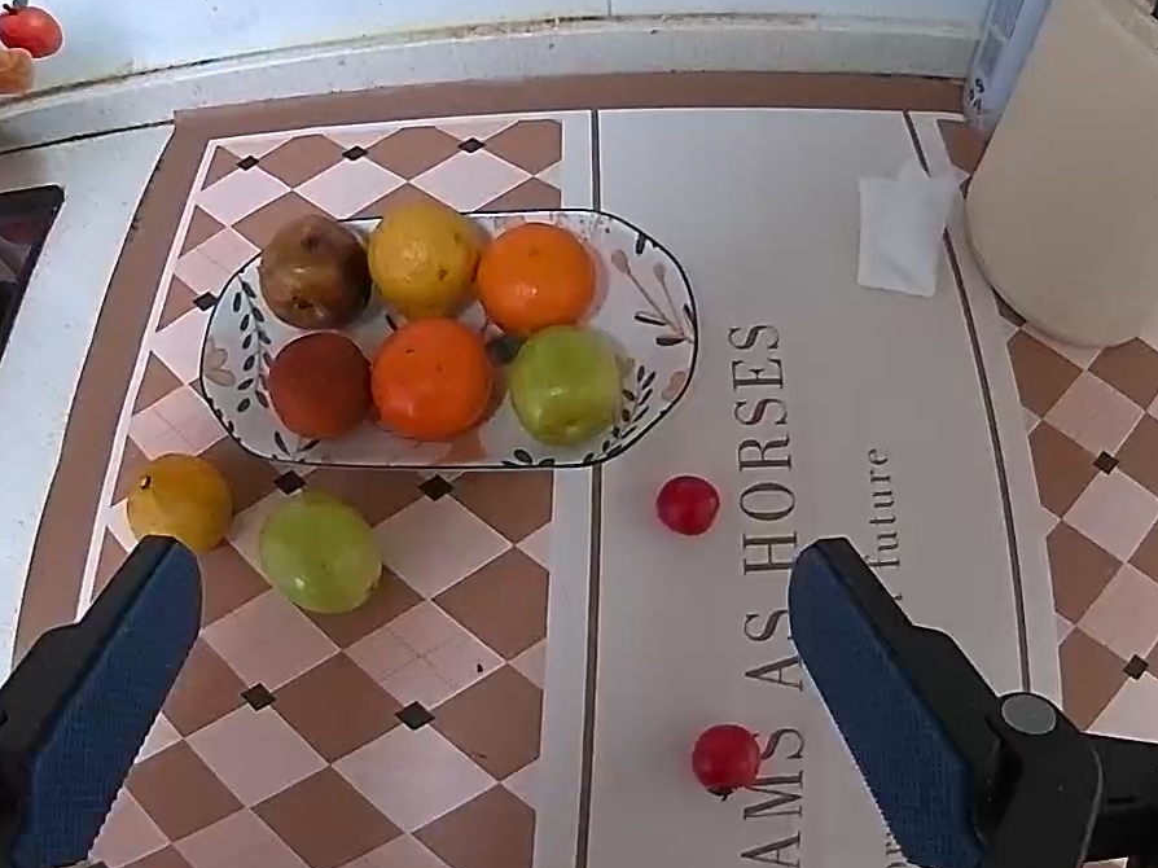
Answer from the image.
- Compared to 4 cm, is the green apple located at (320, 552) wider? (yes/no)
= yes
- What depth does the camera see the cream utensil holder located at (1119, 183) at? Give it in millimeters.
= 305
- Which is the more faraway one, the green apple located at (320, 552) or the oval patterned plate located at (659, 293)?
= oval patterned plate
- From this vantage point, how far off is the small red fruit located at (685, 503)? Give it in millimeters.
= 371
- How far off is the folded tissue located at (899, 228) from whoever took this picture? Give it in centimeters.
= 43.3
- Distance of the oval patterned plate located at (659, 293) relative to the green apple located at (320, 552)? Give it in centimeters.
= 22.5
